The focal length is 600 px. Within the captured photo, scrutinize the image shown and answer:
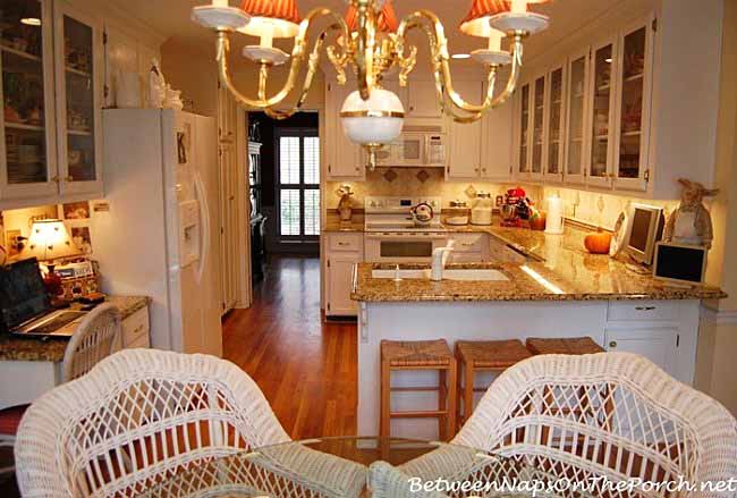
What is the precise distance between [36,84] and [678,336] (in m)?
3.53

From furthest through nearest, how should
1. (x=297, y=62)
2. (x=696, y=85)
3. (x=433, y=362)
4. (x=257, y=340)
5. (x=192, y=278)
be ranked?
(x=257, y=340), (x=192, y=278), (x=696, y=85), (x=433, y=362), (x=297, y=62)

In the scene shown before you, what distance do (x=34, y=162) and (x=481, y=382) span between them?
2.49 meters

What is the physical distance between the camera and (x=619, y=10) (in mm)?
3498

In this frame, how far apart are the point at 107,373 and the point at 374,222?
4559 millimetres

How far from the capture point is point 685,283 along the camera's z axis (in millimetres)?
3201

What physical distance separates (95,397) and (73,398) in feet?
0.23

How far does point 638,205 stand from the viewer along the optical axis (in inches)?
150

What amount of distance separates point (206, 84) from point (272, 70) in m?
0.67

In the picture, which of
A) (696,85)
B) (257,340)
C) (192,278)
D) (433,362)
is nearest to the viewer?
(433,362)

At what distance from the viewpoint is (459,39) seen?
457 cm

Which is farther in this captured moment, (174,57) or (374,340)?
(174,57)

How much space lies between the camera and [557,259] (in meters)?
4.02

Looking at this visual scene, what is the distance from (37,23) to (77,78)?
0.43m

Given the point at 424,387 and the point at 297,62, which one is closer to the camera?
the point at 297,62

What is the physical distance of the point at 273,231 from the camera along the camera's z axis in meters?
10.4

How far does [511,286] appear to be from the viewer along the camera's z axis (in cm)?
314

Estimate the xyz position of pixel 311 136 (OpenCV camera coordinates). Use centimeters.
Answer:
(-97, -190, 1020)

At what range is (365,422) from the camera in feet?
10.3

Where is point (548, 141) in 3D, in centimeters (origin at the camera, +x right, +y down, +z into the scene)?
(147, -88, 492)

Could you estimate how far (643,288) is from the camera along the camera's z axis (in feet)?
10.3

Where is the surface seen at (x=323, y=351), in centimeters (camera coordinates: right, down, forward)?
(-38, 86, 509)
